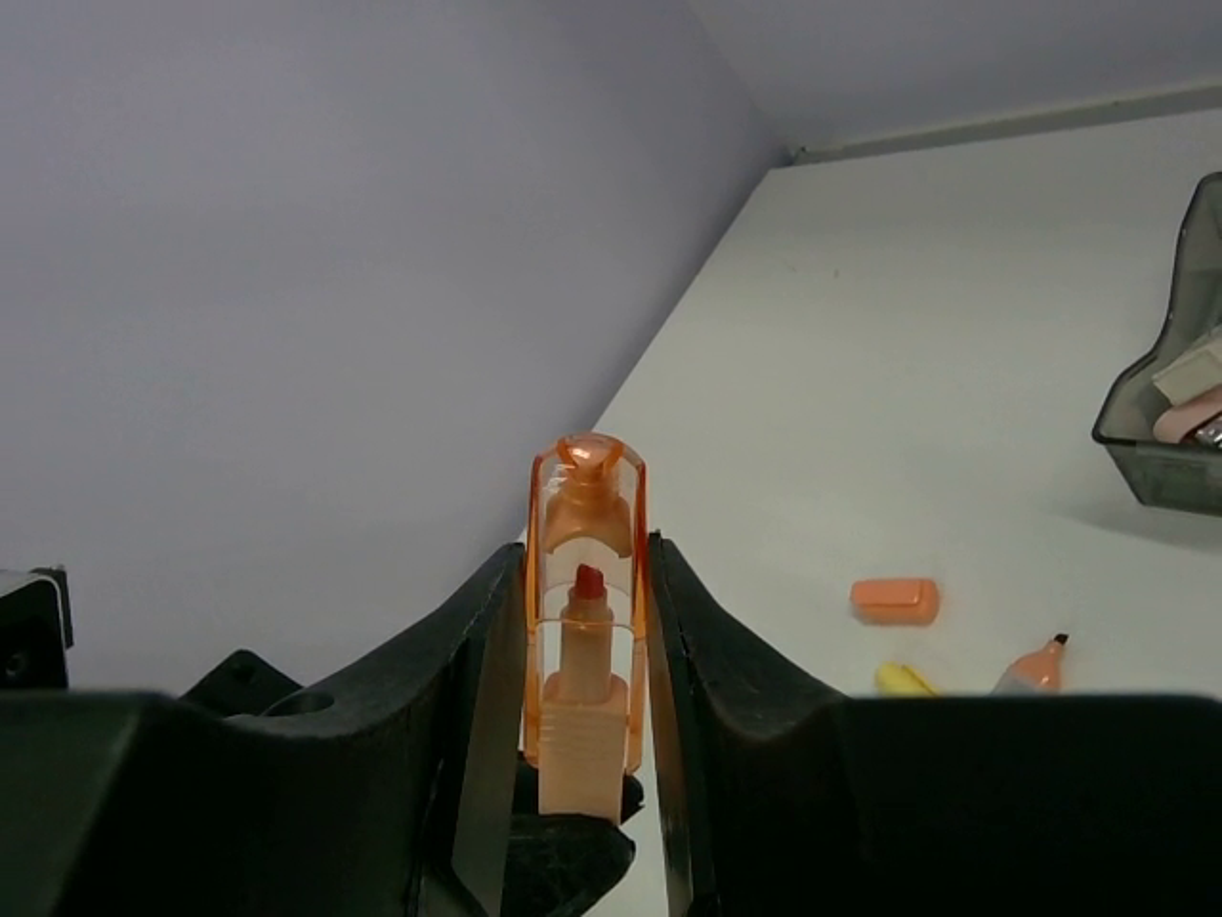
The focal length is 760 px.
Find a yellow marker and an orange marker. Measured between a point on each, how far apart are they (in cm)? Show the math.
Yellow marker: at (898, 679), depth ~ 37.9 cm
Orange marker: at (1033, 673), depth ~ 34.6 cm
Difference across the image ~ 5.2 cm
Depth difference = 37.9 - 34.6 = 3.3 cm
Total distance = sqrt(difference across the image**2 + depth difference**2) = sqrt(5.2**2 + 3.3**2) = 6.2 cm
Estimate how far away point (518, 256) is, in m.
0.685
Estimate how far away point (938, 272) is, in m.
0.547
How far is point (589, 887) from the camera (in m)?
0.173
